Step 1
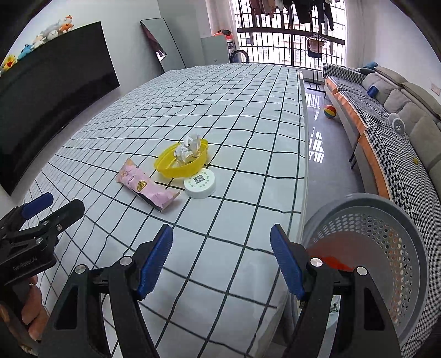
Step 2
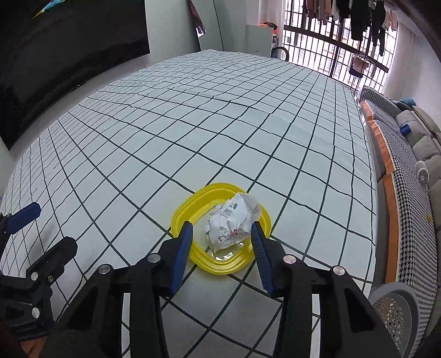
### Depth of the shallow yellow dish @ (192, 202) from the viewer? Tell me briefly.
Around 14 centimeters.

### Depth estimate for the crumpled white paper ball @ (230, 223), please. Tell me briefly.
Looks like 12 centimeters.

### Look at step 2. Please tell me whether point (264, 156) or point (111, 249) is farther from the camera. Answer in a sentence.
I think point (264, 156).

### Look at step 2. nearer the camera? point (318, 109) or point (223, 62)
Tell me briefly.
Point (318, 109), by the look of it.

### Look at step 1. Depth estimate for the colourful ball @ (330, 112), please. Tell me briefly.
158 centimeters, roughly.

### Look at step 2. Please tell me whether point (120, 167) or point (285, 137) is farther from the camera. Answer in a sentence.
Point (285, 137) is farther.

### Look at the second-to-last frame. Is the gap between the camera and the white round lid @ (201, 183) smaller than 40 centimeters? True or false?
True.

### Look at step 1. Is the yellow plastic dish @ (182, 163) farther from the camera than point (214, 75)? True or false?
False.

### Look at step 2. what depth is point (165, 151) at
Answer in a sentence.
It's 20 centimeters away.

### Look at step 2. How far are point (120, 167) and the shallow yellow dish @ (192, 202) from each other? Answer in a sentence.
My estimate is 12 centimeters.

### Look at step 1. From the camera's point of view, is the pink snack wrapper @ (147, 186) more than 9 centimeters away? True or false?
True.

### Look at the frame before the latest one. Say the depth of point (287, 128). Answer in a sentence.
It's roughly 26 centimeters from the lens.

